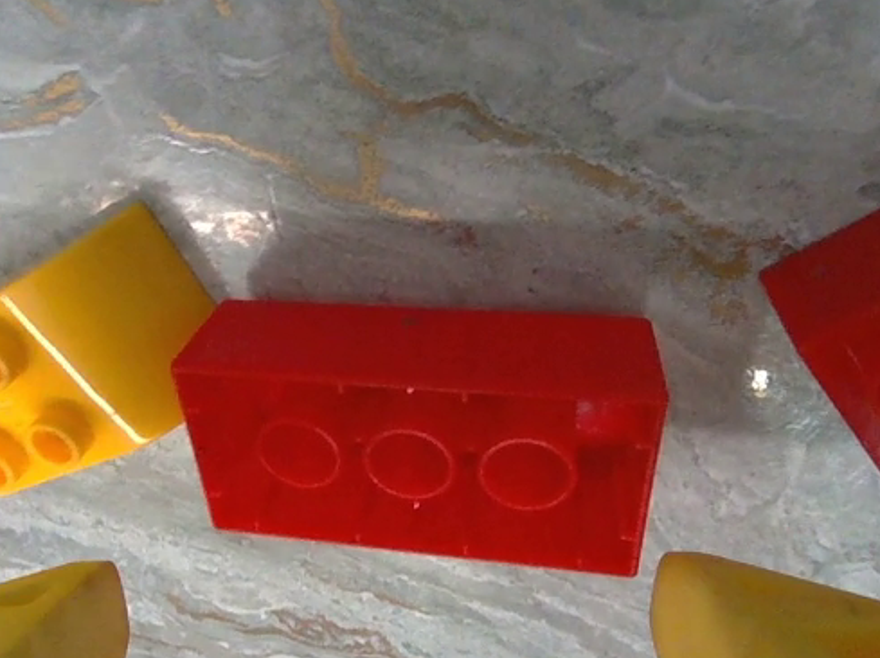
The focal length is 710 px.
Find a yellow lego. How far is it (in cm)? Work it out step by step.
Location: (47, 358)
Edges: (9, 283), (111, 459)
Span in the image = √((111 - 9)² + (459 - 283)²) = 203 px
Physical span ≈ 3.2 cm
Distance from the camera = focal length × physical span / span in the image = 710 × 3.2 / 203 = 11.2 cm
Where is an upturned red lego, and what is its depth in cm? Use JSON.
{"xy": [425, 434], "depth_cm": 9.4}
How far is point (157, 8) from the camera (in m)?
0.093
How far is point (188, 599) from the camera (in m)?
0.161
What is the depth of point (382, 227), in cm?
10.3
